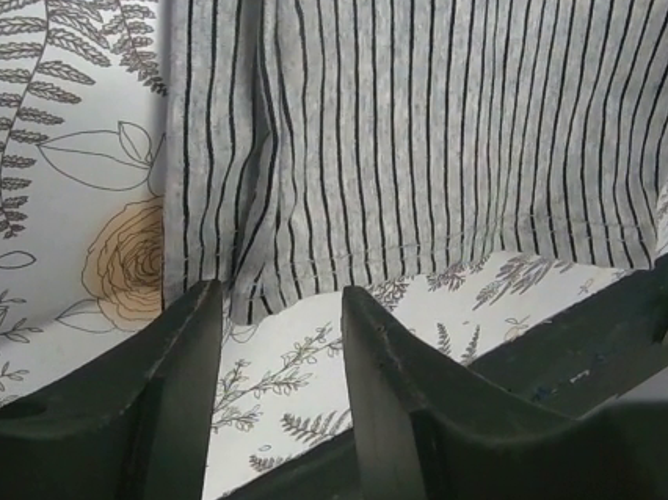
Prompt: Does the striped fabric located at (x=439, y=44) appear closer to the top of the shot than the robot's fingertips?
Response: yes

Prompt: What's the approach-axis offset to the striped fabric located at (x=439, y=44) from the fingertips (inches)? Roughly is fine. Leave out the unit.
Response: 2

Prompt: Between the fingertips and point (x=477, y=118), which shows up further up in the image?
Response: point (x=477, y=118)

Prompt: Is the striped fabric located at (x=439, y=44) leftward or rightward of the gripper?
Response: right

